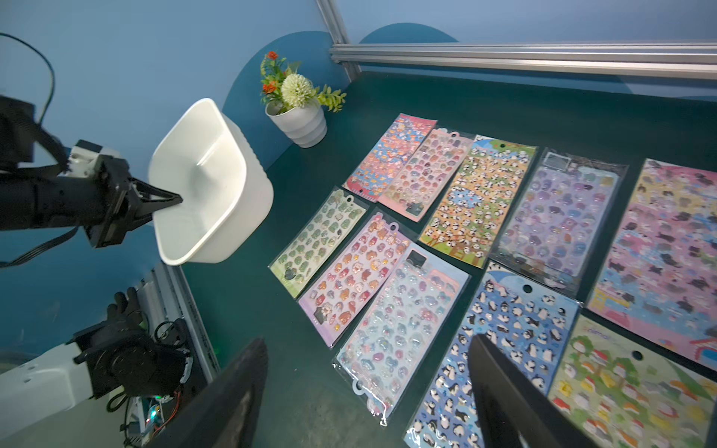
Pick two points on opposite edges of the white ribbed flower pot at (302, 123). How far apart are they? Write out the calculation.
Real span ~ 11.7 cm
Edges: (277, 126), (325, 123)
Apparent span = sqrt((325 - 277)**2 + (126 - 123)**2) = 48 px
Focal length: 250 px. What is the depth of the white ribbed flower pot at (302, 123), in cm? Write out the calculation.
Distance = focal length * real span / apparent span = 250 * 11.7 / 48 = 60.9 cm
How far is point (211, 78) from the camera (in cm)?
57.9
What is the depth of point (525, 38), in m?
0.452
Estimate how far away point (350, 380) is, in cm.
33.1
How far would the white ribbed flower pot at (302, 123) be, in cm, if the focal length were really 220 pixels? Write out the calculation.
Distance = focal length * real span / apparent span = 220 * 11.7 / 48 = 53.6 cm
